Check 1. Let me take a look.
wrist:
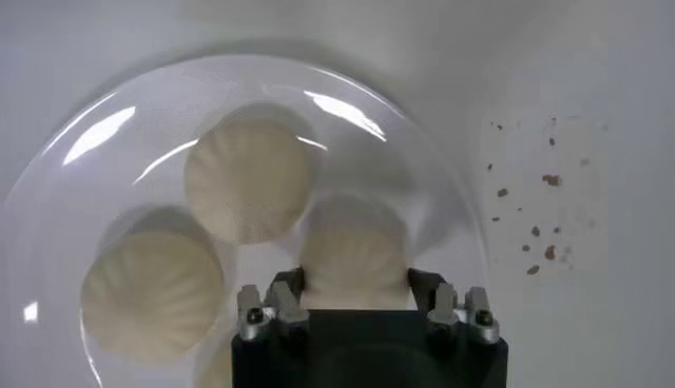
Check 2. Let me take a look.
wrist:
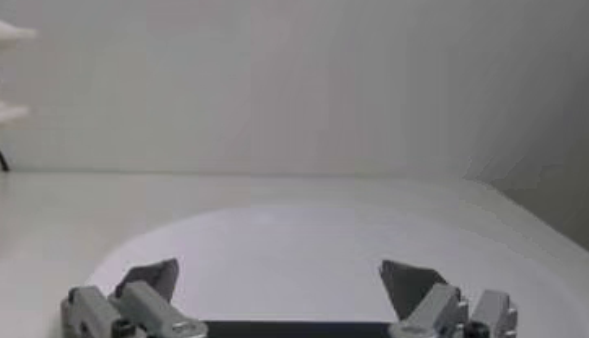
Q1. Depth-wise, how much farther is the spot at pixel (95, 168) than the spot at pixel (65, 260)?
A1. My estimate is 10.6 inches.

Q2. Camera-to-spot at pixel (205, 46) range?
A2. Around 27.3 inches.

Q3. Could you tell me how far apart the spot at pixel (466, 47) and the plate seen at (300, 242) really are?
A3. My estimate is 15.8 inches.

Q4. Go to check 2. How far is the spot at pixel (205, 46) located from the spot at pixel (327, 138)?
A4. Close to 8.2 inches.

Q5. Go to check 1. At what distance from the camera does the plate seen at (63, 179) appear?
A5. Maybe 8.5 inches.

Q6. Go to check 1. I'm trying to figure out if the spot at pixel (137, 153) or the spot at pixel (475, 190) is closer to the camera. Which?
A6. That's the spot at pixel (137, 153).

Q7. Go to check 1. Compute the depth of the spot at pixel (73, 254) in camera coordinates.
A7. It's 8.8 inches away.

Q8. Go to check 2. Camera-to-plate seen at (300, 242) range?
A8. 19.3 inches from the camera.

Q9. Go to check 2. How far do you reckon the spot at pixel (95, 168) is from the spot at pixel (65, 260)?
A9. About 11.5 inches apart.

